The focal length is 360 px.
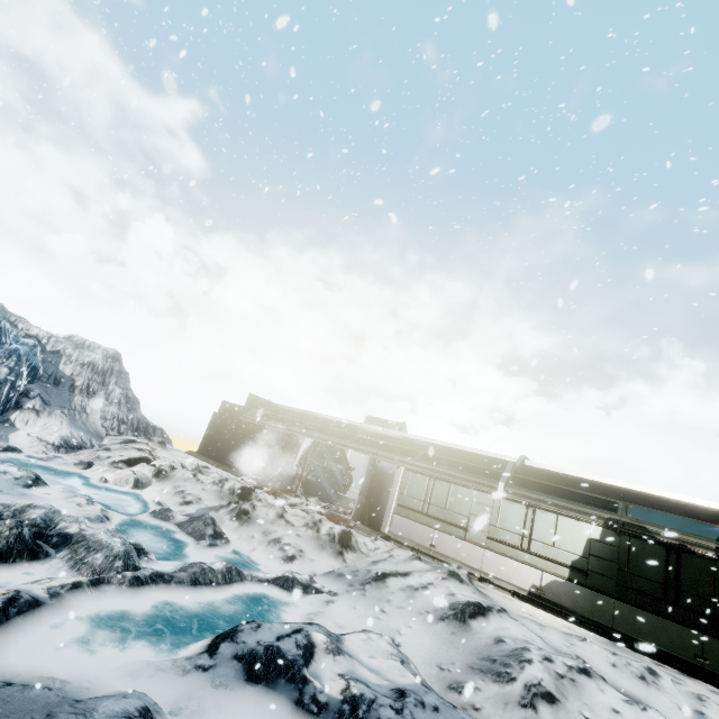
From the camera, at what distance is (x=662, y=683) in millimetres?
8000

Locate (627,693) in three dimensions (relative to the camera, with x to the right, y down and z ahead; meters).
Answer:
(5.32, 6.64, 7.14)

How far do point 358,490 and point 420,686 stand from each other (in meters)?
9.40

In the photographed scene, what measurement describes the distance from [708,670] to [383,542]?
29.7 ft

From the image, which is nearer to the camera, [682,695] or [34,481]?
[682,695]

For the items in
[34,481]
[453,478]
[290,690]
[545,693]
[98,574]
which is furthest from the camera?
[453,478]

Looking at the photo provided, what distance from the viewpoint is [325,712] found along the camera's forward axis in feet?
16.0

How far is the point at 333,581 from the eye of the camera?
982 centimetres

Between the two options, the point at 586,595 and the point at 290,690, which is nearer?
the point at 290,690

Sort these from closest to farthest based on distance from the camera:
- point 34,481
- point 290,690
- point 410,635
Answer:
1. point 290,690
2. point 410,635
3. point 34,481

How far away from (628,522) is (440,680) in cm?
802

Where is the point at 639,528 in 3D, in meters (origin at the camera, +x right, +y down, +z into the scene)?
(8.33, 5.03, 10.69)

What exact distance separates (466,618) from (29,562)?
8.82 m

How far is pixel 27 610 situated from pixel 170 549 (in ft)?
16.1

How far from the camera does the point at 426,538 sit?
1335 centimetres

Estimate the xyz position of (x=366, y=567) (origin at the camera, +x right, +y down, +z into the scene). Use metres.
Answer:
(0.22, 6.28, 10.83)

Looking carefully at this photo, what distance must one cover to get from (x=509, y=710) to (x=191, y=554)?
301 inches

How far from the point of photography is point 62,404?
1912 cm

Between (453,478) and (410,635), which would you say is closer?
(410,635)

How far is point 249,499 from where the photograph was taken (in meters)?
14.6

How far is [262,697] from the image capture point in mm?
4926

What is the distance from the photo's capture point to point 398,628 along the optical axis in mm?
7914

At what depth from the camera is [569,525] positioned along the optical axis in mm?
11250
